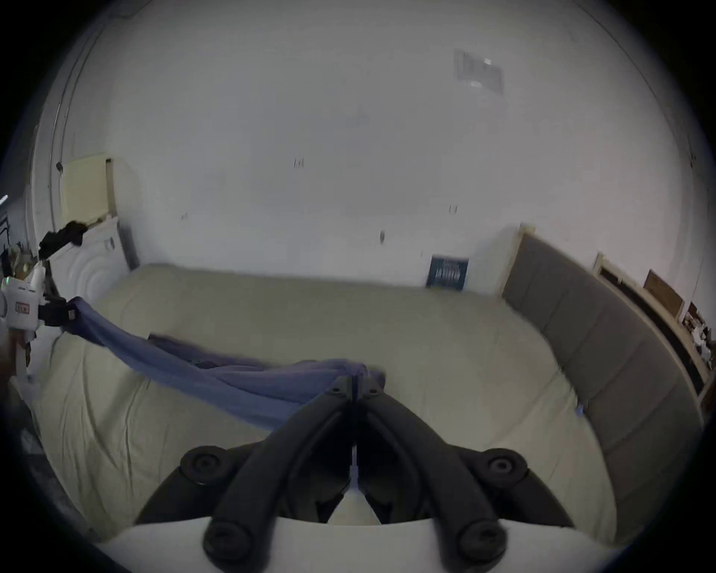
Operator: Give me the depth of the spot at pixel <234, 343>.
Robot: It's roughly 50.2 centimetres from the lens.
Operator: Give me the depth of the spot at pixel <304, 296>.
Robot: It's roughly 73.6 centimetres from the lens.
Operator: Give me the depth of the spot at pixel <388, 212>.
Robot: It's roughly 77.9 centimetres from the lens.
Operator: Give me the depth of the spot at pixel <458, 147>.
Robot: It's roughly 63.0 centimetres from the lens.
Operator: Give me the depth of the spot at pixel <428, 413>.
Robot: It's roughly 36.9 centimetres from the lens.
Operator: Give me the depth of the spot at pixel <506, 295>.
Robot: It's roughly 77.7 centimetres from the lens.
